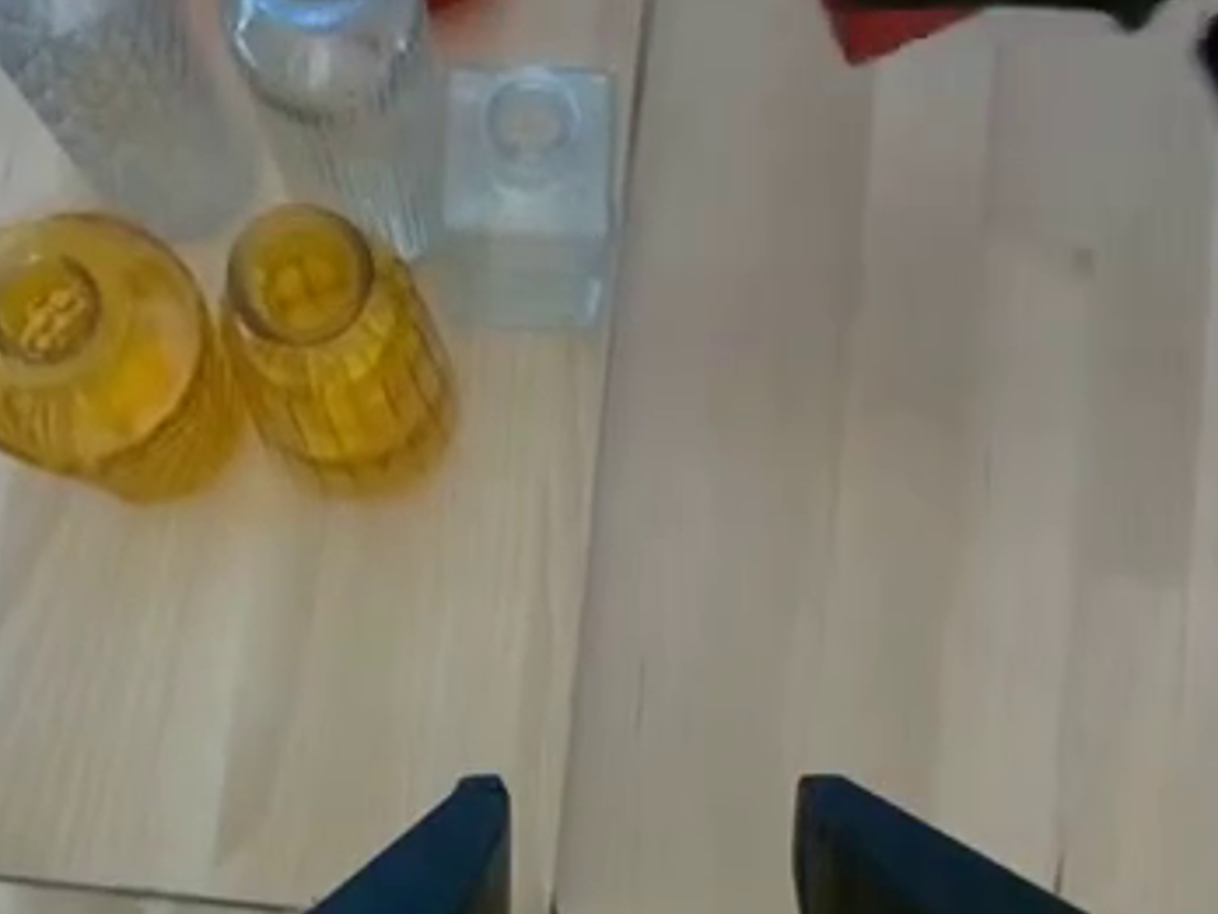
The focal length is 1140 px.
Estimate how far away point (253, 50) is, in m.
0.276
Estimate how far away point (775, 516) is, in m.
0.436
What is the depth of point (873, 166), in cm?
45.3
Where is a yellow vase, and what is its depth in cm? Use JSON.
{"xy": [337, 355], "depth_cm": 28.4}
